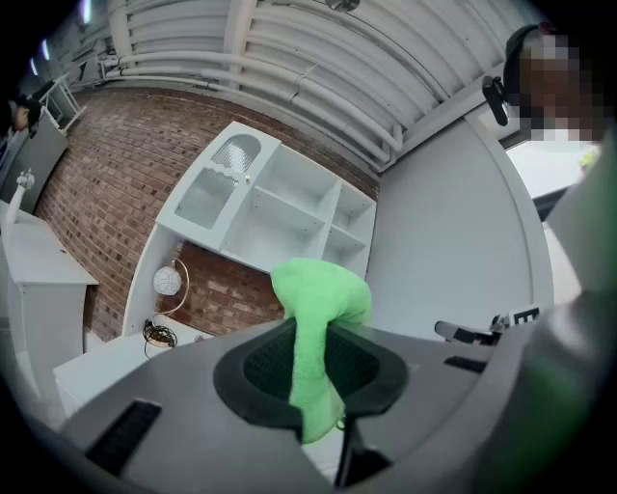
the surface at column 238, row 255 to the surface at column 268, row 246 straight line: 176 mm
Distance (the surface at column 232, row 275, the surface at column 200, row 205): 444 mm
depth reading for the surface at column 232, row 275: 788 mm
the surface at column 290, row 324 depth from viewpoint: 98 mm
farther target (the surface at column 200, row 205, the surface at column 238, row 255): the surface at column 238, row 255
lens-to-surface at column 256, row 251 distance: 803 mm
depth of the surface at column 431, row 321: 605 mm
